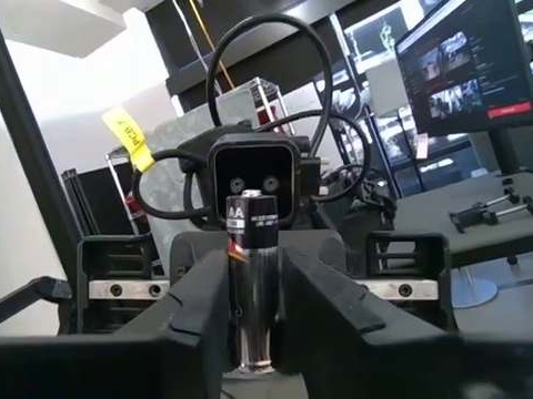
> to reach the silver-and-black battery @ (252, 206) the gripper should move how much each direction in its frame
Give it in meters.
0.003 metres to the left, 0.019 metres up, 0.005 metres back
